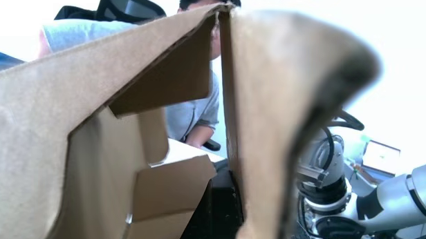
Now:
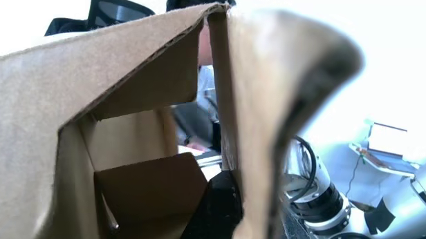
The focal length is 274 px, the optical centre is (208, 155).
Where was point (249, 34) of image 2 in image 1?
moved
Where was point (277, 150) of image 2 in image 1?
on the gripper
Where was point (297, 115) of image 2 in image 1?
on the gripper
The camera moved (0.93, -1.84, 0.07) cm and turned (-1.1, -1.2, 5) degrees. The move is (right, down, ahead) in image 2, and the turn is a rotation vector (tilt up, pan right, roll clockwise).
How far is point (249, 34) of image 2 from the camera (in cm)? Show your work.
Match in image 1: it moved, so can't triangulate
Estimated depth ≈ 6.6 cm
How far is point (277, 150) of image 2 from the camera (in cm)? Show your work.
Match in image 1: it moves with the camera, so can't triangulate
Estimated depth ≈ 5.5 cm
